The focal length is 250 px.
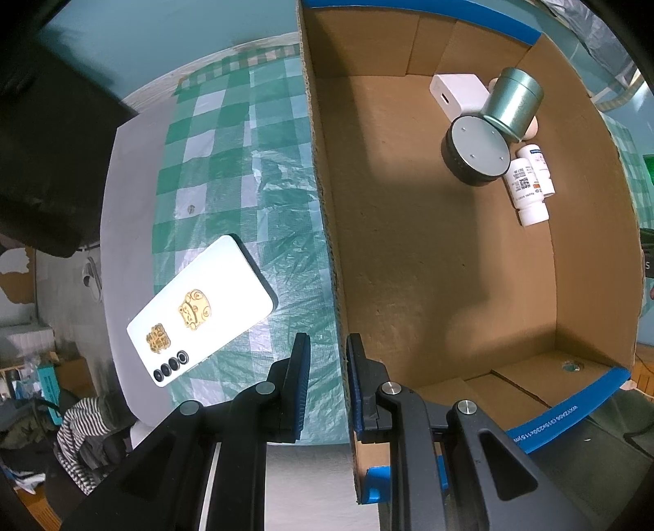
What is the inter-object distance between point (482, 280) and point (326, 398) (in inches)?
6.39

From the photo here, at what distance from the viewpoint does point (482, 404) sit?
0.14 meters

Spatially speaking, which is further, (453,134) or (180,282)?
(180,282)

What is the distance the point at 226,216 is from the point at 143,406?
23.4 cm

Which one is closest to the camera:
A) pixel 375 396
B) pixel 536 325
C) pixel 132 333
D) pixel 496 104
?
pixel 375 396

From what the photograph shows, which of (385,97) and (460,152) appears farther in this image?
(385,97)

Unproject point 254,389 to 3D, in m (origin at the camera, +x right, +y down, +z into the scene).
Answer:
(-0.024, 0.038, 0.076)

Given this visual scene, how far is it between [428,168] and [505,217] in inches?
3.29

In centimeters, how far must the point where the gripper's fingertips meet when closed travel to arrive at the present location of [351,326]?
5.8

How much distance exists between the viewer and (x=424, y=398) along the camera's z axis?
16.4 centimetres

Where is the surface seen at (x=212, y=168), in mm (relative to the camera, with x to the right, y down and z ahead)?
(-103, -98, 198)

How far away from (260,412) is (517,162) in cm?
24.3

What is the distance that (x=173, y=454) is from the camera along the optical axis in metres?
0.04

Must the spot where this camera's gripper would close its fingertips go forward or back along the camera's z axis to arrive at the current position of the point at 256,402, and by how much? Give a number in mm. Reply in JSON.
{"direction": "back", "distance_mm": 61}

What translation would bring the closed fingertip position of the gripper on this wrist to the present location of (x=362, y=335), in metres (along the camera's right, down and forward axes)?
(0.028, 0.011, 0.054)

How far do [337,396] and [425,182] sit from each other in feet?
0.62

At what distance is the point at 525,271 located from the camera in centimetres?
17.6

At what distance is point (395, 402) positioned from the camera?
2.72 inches

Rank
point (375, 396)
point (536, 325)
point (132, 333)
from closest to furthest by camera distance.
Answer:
point (375, 396)
point (536, 325)
point (132, 333)

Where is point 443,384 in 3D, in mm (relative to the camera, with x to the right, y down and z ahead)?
(96, 90, 174)

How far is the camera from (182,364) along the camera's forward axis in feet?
0.63

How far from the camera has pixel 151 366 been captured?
193mm

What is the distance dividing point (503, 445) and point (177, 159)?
0.30m

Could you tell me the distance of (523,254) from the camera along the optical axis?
0.578 feet

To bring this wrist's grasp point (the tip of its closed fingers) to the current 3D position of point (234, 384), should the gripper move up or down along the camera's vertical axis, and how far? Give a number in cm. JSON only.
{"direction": "down", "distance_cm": 6.1}

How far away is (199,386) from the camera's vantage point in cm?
19.5
